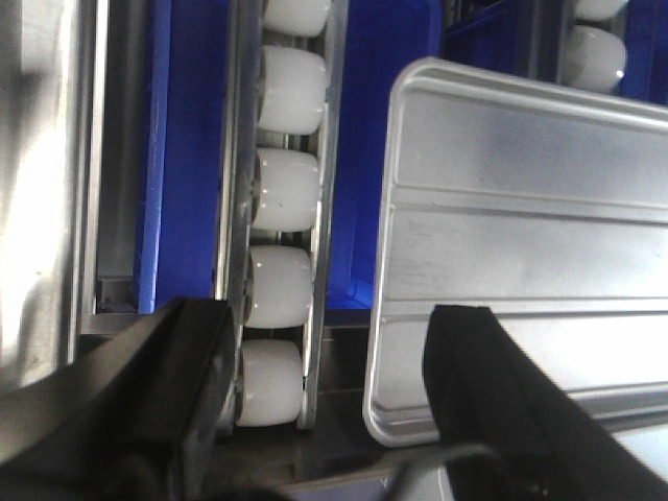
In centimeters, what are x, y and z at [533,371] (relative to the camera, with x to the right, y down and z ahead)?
(3.7, 2.5, 9.0)

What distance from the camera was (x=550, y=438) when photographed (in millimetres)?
73

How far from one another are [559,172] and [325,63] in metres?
0.111

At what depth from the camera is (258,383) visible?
20.4cm

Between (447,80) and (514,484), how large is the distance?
16.1 cm

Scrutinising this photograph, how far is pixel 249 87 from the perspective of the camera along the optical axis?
19.3cm

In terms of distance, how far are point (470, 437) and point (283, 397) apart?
13.7 cm

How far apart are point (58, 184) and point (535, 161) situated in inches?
7.41

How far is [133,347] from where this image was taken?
0.091 m

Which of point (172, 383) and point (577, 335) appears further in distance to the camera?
point (577, 335)

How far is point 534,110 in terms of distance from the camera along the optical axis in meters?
0.217

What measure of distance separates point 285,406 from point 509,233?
118mm

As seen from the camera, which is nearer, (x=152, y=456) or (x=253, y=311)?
(x=152, y=456)

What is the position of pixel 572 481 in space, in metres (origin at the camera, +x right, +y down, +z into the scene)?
(0.031, 0.031, 0.064)

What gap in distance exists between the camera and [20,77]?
189mm

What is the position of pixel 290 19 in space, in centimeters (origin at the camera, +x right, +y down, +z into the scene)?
(-1.2, -8.2, 20.5)

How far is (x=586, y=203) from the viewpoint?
23.1cm

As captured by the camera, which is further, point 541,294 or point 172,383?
point 541,294

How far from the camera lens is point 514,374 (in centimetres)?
8.9

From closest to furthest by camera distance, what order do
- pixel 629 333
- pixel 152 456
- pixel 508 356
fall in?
pixel 152 456
pixel 508 356
pixel 629 333

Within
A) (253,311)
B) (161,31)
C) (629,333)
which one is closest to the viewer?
(253,311)

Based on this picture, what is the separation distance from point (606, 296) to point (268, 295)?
0.158 metres

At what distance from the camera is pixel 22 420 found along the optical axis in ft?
0.224
